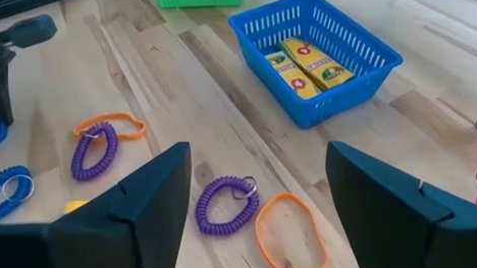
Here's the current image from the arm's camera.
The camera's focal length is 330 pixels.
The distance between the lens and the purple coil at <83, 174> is 303 mm.
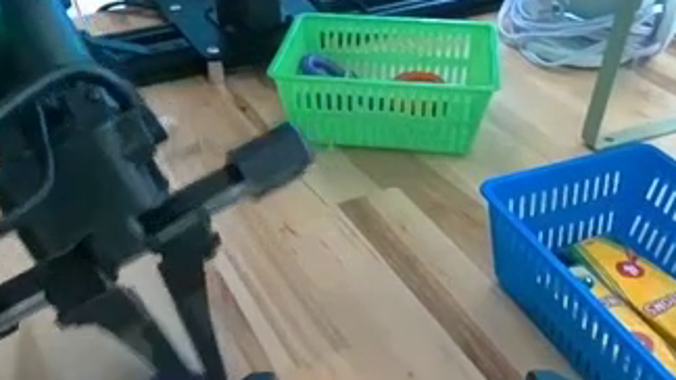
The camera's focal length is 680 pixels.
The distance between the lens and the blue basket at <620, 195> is 387 mm.
